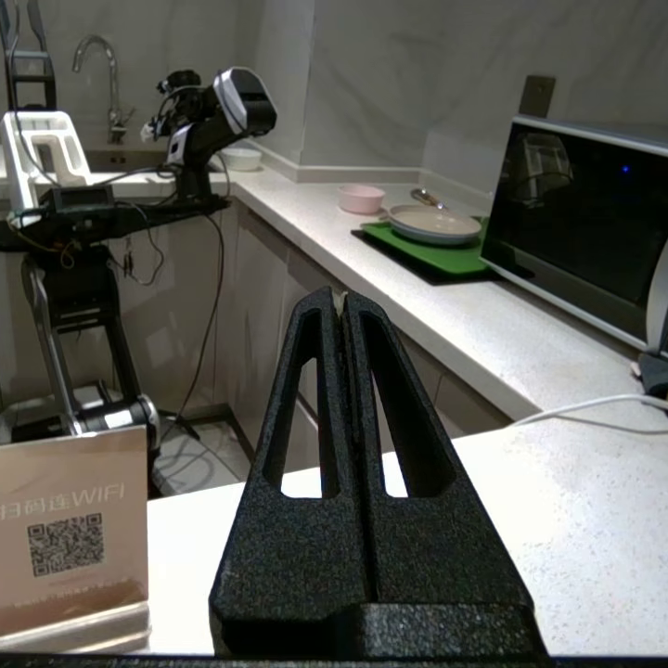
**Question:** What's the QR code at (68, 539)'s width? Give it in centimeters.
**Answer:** 4.4 centimeters or so.

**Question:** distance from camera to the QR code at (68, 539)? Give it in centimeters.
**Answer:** Close to 37.6 centimeters.

